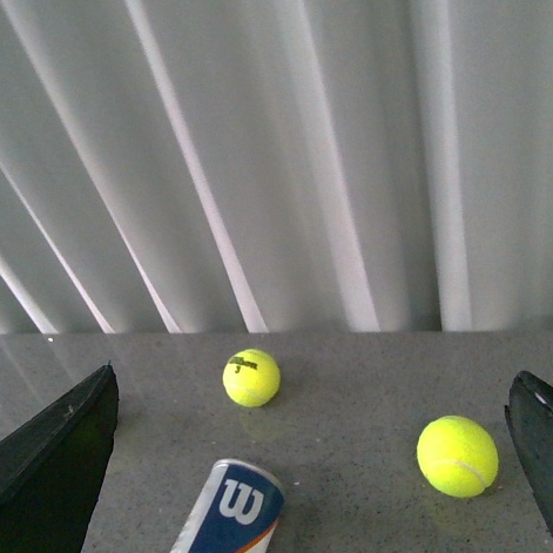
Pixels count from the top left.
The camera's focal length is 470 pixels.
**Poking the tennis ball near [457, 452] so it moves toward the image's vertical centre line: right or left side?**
Right.

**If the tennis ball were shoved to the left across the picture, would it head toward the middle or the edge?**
The middle.

